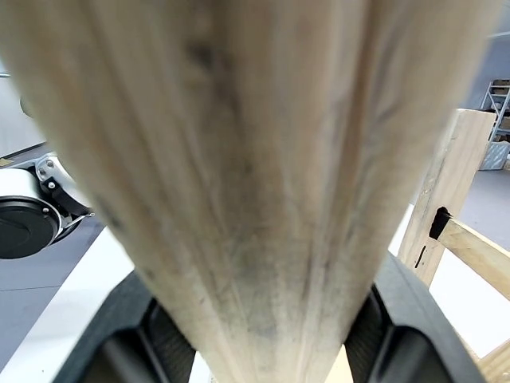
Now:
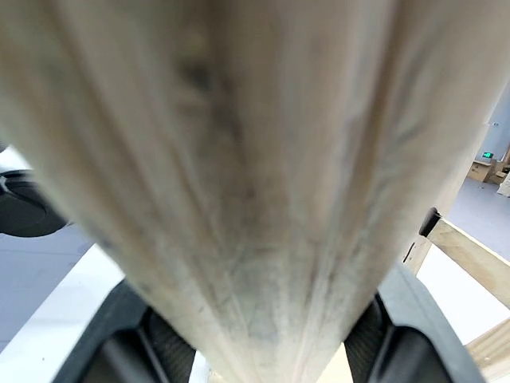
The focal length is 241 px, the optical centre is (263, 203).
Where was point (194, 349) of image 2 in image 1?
on the gripper
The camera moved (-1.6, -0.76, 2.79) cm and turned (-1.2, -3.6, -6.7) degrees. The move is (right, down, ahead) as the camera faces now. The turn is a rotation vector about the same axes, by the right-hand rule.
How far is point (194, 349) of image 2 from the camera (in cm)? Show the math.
Match in image 1: it moves with the camera, so can't triangulate
Estimated depth ≈ 7.5 cm
